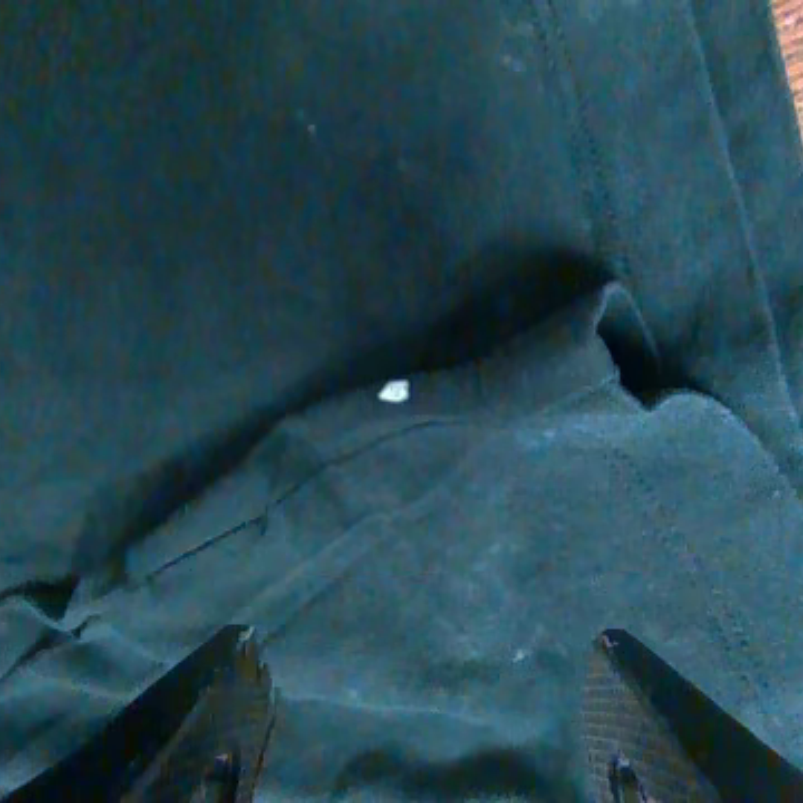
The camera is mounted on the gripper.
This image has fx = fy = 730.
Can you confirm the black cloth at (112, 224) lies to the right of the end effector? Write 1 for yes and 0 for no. 0
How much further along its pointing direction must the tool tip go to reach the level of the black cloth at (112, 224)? Approx. 9.7 centimetres
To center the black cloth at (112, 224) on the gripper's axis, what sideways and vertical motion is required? Left by 7.2 centimetres, up by 3.9 centimetres
